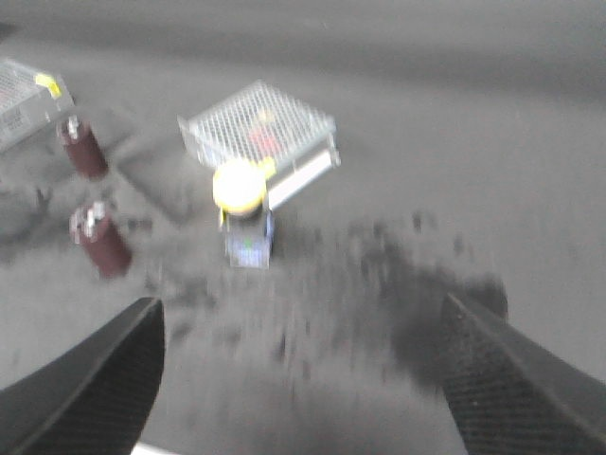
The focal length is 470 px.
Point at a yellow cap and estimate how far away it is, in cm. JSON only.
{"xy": [239, 180], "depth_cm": 34.4}
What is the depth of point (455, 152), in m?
0.467
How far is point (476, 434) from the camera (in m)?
0.092
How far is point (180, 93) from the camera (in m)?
0.570
